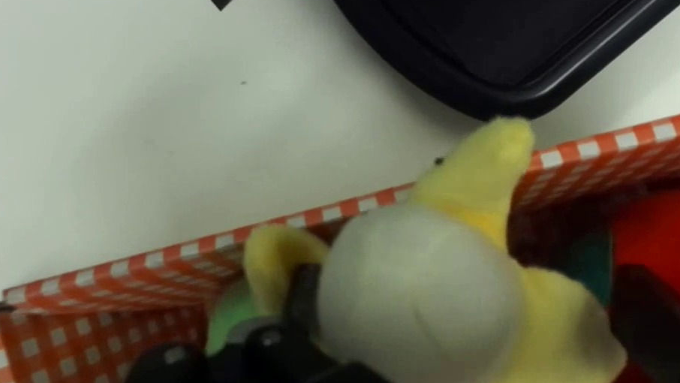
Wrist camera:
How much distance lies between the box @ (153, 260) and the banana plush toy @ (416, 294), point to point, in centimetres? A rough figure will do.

Approx. 8 centimetres.

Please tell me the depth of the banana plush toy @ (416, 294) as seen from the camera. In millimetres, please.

Approx. 119 millimetres.

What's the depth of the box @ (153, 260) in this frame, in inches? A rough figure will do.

Approx. 6 inches.

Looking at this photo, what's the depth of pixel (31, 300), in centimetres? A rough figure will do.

Approx. 16 centimetres.

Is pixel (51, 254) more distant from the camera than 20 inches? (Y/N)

N.

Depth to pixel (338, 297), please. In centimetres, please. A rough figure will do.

Approx. 12 centimetres.

